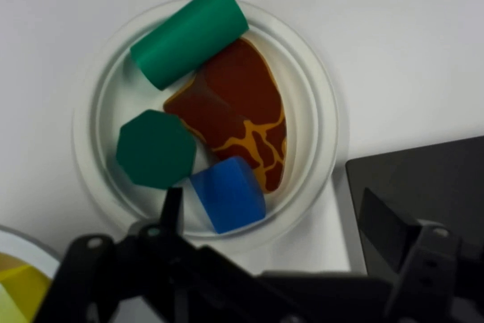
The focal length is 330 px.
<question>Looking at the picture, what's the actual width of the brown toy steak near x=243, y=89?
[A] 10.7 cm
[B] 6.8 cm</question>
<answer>B</answer>
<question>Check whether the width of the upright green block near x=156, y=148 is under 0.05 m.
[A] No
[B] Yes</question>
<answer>B</answer>
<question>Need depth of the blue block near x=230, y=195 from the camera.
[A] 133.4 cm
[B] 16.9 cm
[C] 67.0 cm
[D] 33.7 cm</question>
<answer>B</answer>
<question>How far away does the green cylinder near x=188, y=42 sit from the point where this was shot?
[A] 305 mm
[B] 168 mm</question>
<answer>B</answer>
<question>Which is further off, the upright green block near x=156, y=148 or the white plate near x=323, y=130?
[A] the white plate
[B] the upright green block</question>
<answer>A</answer>
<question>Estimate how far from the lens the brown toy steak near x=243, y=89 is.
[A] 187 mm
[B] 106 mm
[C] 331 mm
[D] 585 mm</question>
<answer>A</answer>
